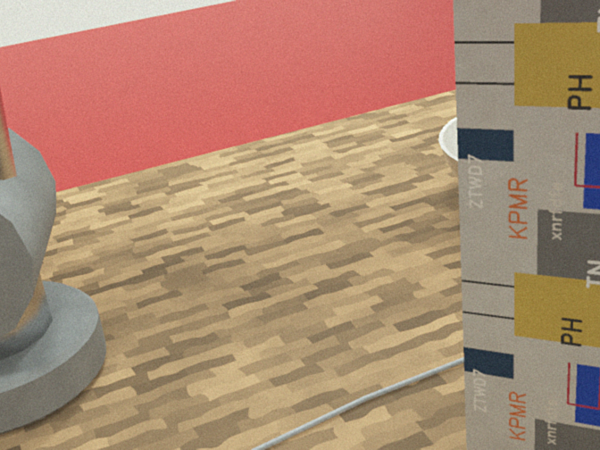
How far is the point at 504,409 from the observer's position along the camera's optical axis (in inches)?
14.15

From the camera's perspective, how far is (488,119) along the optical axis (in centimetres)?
30.7

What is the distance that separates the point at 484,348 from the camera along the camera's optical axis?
0.35 meters

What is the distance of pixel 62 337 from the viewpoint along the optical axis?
545 millimetres

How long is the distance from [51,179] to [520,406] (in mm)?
359

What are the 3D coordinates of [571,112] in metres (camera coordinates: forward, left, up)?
(0.294, -0.093, 0.039)

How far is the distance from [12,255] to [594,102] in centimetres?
32.8

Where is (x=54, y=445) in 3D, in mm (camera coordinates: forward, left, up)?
(503, 145, -131)

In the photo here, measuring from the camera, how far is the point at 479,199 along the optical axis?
0.32 m

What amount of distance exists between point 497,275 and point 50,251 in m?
0.51

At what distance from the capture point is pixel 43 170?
567mm

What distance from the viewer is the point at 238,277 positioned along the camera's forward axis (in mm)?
665

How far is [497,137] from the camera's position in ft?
1.01

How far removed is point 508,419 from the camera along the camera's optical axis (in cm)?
36.1

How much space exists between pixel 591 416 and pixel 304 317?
28.2cm

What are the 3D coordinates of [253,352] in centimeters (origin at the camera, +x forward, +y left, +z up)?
(56.9, 3.1, -8.5)
